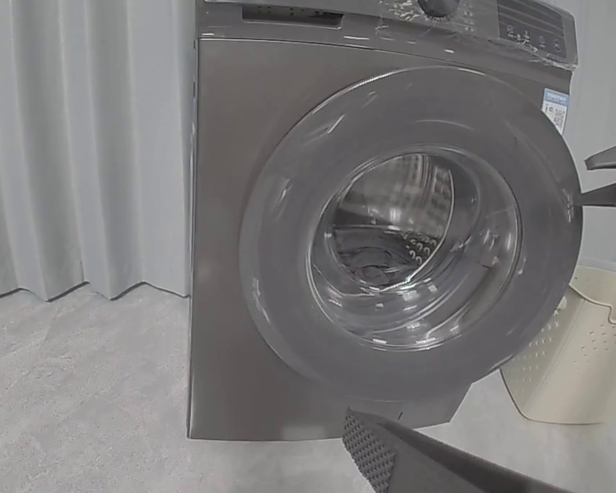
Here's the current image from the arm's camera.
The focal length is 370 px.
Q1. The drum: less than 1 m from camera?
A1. Yes

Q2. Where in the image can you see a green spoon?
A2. I can't find the green spoon in this picture.

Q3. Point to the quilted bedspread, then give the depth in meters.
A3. There isn't a quilted bedspread in this view.

